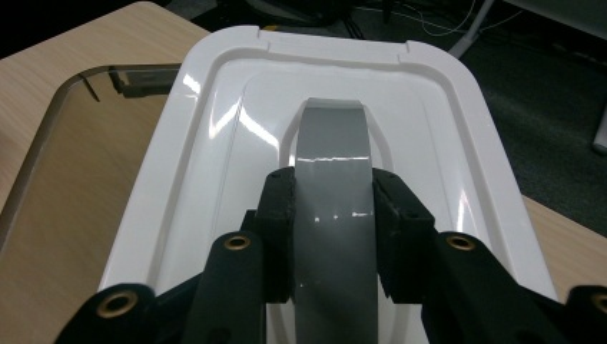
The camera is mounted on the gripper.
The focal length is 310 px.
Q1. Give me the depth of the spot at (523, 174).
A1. 1230 millimeters

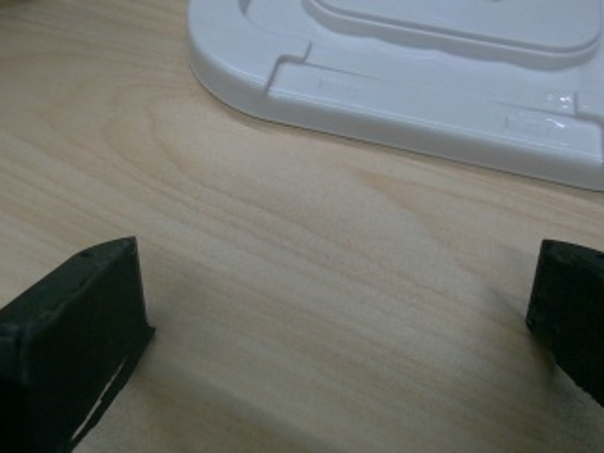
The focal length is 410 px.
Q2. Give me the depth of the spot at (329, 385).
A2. 91 millimeters

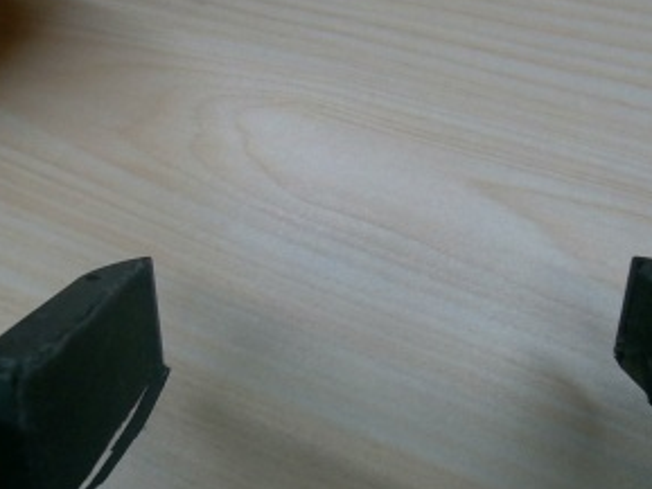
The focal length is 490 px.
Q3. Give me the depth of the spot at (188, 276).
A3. 121 millimeters

